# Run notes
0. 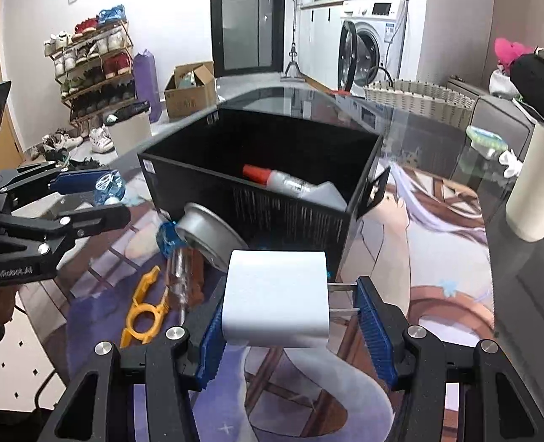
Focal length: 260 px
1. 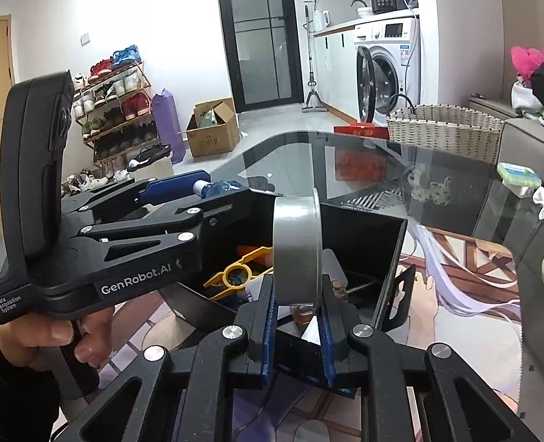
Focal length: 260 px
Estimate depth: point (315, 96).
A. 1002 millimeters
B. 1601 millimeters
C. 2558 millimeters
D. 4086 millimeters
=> C
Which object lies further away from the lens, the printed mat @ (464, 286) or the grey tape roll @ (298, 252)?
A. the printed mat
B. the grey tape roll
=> A
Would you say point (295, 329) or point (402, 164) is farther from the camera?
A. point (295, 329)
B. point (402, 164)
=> B
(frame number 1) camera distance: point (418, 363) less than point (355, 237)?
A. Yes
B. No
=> A
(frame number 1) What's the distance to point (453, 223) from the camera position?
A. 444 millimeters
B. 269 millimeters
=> B
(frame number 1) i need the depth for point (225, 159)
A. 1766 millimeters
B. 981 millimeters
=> A
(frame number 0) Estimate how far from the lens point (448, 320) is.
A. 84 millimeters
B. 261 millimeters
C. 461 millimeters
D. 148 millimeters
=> D
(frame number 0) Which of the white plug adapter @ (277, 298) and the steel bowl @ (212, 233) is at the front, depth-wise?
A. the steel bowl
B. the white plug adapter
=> B
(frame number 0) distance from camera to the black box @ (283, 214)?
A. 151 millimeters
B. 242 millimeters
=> A
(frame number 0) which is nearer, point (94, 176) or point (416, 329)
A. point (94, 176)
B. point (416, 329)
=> B
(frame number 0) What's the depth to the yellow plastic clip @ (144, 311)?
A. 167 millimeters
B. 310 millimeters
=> A
